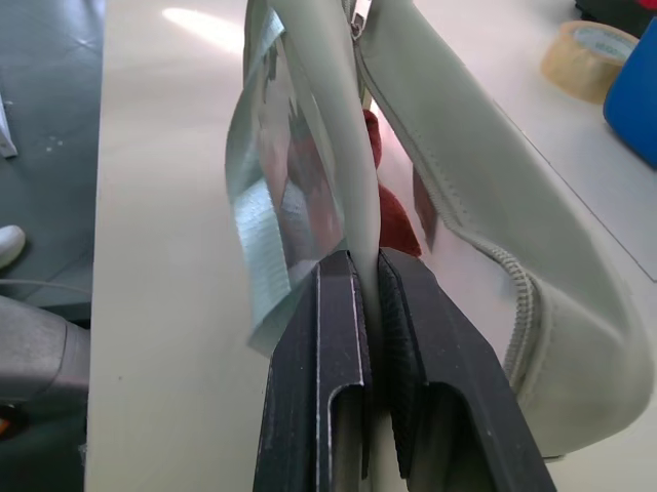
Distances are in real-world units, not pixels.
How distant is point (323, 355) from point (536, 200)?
77mm

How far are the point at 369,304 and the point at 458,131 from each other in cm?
6.7

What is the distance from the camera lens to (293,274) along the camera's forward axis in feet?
0.462

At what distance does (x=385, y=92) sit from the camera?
14.6 centimetres

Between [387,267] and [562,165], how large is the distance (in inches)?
14.53

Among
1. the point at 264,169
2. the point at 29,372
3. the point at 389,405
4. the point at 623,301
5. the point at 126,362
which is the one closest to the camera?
the point at 389,405

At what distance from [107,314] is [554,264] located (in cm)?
23.4

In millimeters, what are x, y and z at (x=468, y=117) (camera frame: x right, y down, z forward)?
(43, -38, 119)

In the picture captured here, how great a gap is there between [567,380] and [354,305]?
1.99 inches

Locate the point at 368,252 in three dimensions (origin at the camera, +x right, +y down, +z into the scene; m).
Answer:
(0.009, 0.002, 0.087)

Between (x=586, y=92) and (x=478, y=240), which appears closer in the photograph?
(x=478, y=240)

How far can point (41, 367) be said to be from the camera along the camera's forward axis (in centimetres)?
39.3

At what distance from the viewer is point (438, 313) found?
0.218 feet

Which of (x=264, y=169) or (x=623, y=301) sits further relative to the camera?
(x=264, y=169)

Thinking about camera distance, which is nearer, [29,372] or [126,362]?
[126,362]

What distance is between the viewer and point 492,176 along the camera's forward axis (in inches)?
4.37

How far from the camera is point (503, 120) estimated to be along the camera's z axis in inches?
4.56

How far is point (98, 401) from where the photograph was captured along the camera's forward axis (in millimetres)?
208

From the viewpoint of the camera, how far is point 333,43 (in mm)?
111

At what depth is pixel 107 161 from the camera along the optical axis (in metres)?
0.319

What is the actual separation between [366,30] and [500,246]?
4.11 inches

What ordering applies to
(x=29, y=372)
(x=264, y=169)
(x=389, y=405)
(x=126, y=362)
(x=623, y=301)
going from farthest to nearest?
(x=29, y=372), (x=126, y=362), (x=264, y=169), (x=623, y=301), (x=389, y=405)

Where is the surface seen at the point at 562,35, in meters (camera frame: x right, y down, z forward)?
(0.271, -0.239, 0.456)
